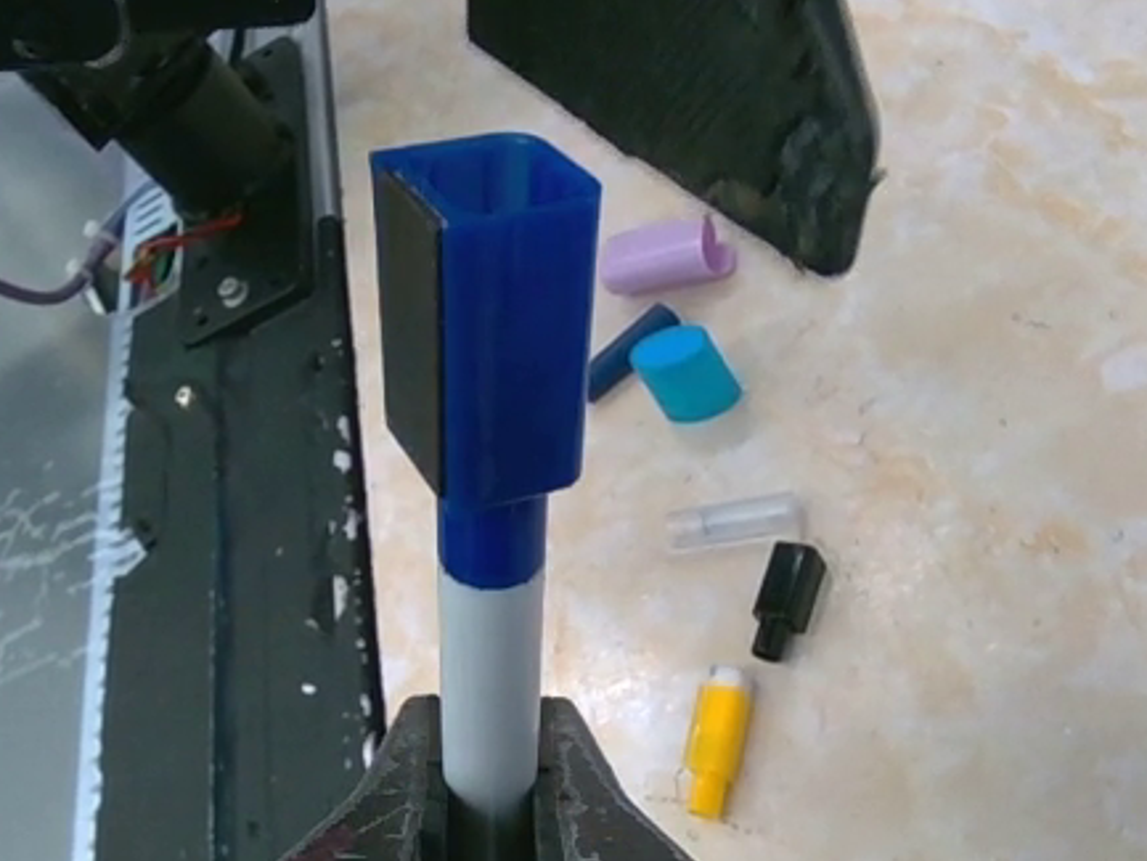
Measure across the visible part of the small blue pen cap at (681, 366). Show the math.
Actual span ≈ 3.4 cm
Endpoints: (659, 333), (715, 417)
Apparent span = √((715 - 659)² + (417 - 333)²) = 101 px
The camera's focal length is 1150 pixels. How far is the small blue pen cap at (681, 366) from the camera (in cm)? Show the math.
Distance from the camera = focal length × actual span / apparent span = 1150 × 3.4 / 101 = 38.7 cm
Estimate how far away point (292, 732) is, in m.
0.393
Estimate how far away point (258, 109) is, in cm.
53.4
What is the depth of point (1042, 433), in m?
0.317
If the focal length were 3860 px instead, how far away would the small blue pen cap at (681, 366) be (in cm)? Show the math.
Distance from the camera = focal length × actual span / apparent span = 3860 × 3.4 / 101 = 129.9 cm
